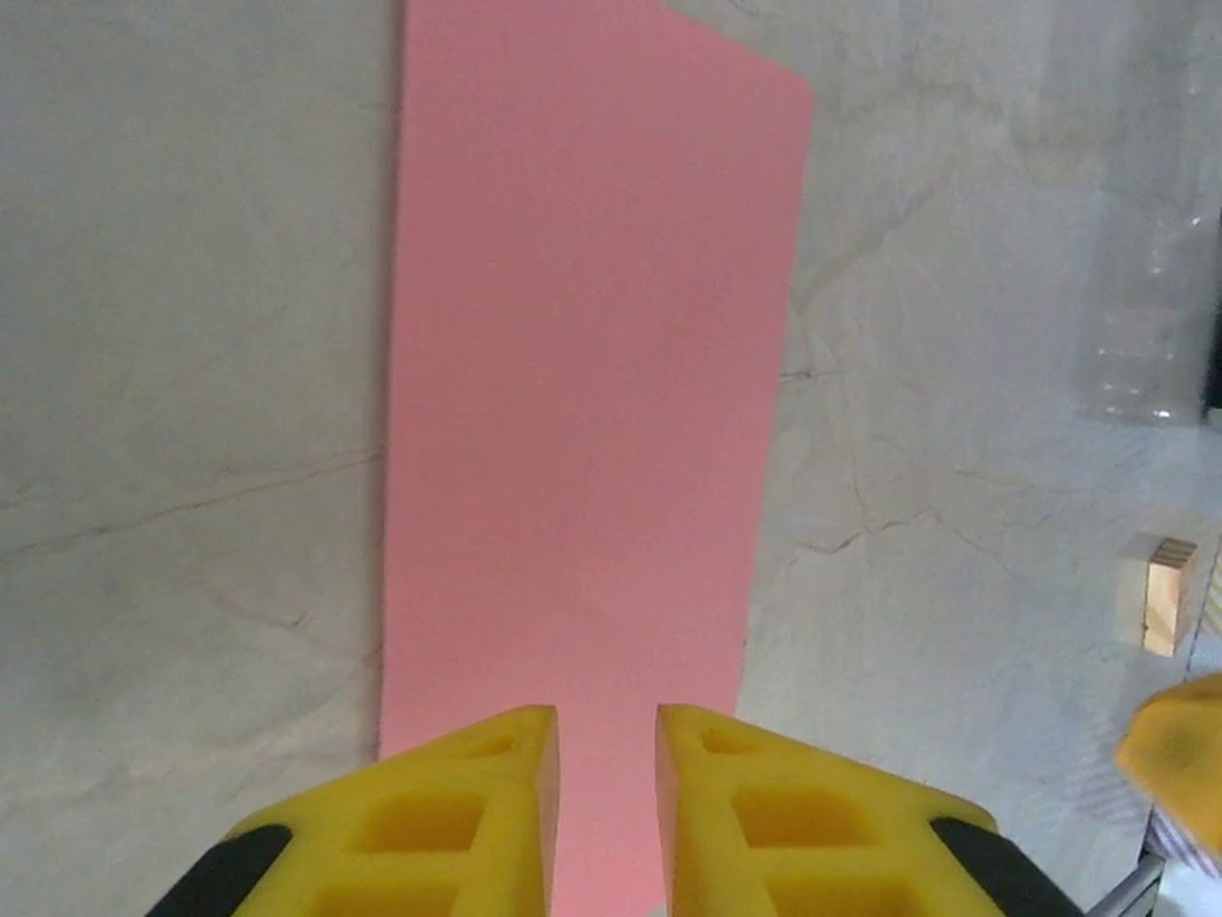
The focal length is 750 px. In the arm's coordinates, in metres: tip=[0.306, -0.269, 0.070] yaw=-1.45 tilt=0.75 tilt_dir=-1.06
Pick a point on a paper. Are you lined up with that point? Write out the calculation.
Paper: pixel (583, 383)
Where the gripper would land if lowered vertically: (414, 621)
Error right in the picture ≈ 0.036 m
Error up in the picture ≈ 0.039 m
Picture right, in the arm's axes = (cos(yaw), sin(yaw)) = (cos(-1.45), sin(-1.45)) = (0.121, -0.993)
Picture up, in the arm's axes = (-sin(yaw), cos(yaw)) = (0.993, 0.121)
Move = error right × picture right + error up × picture up = 0.036 × (0.121, -0.993) + 0.039 × (0.993, 0.121) = (0.043, -0.031) m
Goal = tip + move = (0.306, -0.269) + (0.043, -0.031) = (0.349, -0.300) m
Distance to move = √(0.043² + (-0.031)²) = 0.053 m
Lined up (within 0.02 m)? 0.053 ≥ 0.02, so no
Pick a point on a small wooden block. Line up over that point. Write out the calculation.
Small wooden block: pixel (1169, 595)
Where the gripper would land if lowered vertically: (414, 621)
Error right in the picture ≈ 0.425 m
Error up in the picture ≈ -0.099 m, ignoring height (the point only appears above the landing spot because of the viewpoint)
Picture right, in the arm's axes = (cos(yaw), sin(yaw)) = (cos(-1.45), sin(-1.45)) = (0.121, -0.993)
Picture up, in the arm's axes = (-sin(yaw), cos(yaw)) = (0.993, 0.121)
Move = error right × picture right + error up × picture up = 0.425 × (0.121, -0.993) + (-0.099) × (0.993, 0.121) = (-0.047, -0.434) m
Goal = tip + move = (0.306, -0.269) + (-0.047, -0.434) = (0.259, -0.703) m
Distance to move = √((-0.047)² + (-0.434)²) = 0.437 m
Lined up already (within 0.02 m)? 0.437 ≥ 0.02, so no
